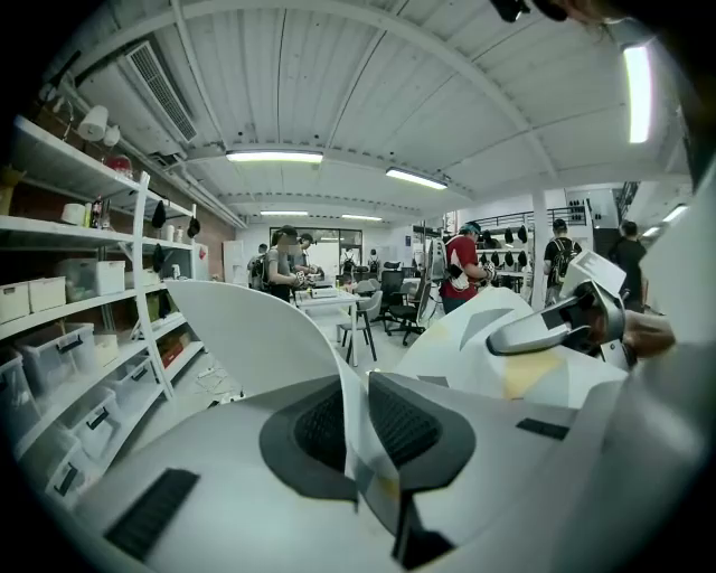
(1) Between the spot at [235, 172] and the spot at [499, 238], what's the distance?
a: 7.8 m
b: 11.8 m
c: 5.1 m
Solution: c
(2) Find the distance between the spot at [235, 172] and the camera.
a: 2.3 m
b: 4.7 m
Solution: a
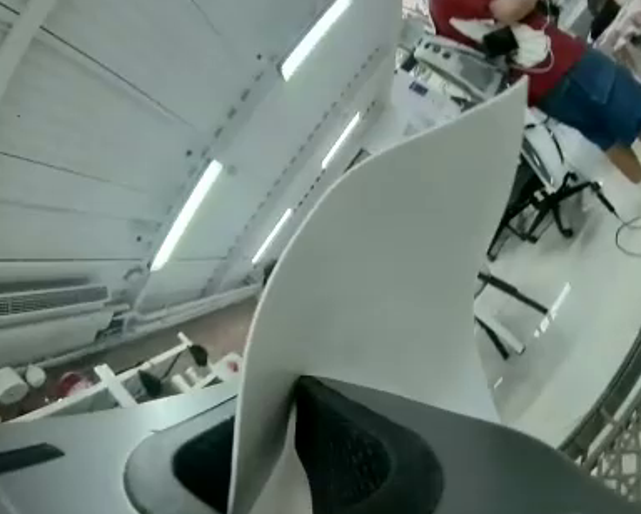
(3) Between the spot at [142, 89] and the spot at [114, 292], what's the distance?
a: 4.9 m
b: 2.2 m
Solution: b
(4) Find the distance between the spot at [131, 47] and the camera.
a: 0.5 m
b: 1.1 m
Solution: b
